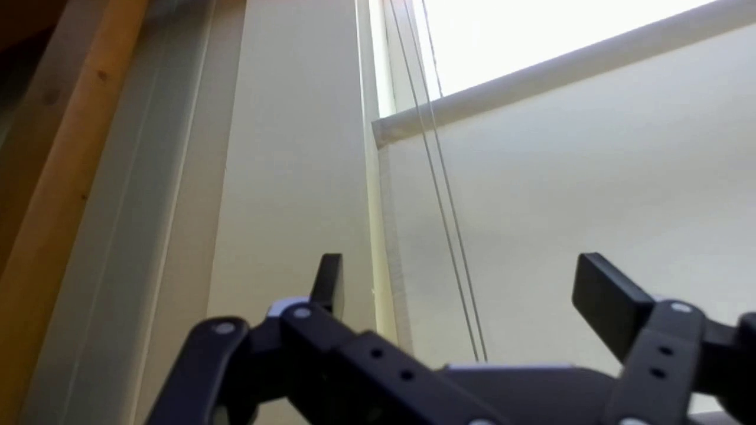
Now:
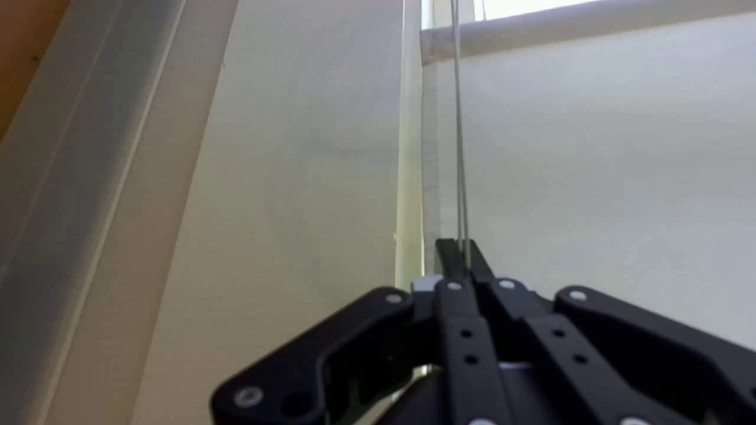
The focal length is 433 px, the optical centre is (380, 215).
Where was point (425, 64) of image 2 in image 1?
[379, 147]
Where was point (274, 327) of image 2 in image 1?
hidden
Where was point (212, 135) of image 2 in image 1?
[223, 231]
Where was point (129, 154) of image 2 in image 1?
[162, 256]
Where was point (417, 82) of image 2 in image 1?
[377, 162]
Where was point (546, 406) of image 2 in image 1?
on the gripper
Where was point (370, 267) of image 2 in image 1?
[355, 321]
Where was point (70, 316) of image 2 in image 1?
[132, 396]
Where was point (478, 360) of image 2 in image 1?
on the gripper
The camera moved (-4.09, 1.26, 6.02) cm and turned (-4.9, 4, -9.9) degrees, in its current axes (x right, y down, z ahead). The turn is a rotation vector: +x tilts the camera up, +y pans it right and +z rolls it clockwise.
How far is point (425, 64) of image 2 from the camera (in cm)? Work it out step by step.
Same point in image 1: (379, 147)
Lens distortion: small
Corrected for the turn = (379, 147) rotated by (4.9, -4, 9.9) degrees = (364, 107)
Parallax in x = 364 - 425 = -61 px
Pixels from centre = 364 - 380 = -16 px
Depth = (focal length * move right - pixels from centre * move ahead) / parallax = (433 * (-4.09) - (-16) * 6.02) / (-61) = (-1770.97 - (-96.32)) / (-61) = -1674.65 / (-61) = 27.5 cm
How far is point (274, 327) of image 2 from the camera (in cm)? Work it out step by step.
Same point in image 1: hidden, so can't triangulate
Depth by eye ≈ 22.6 cm
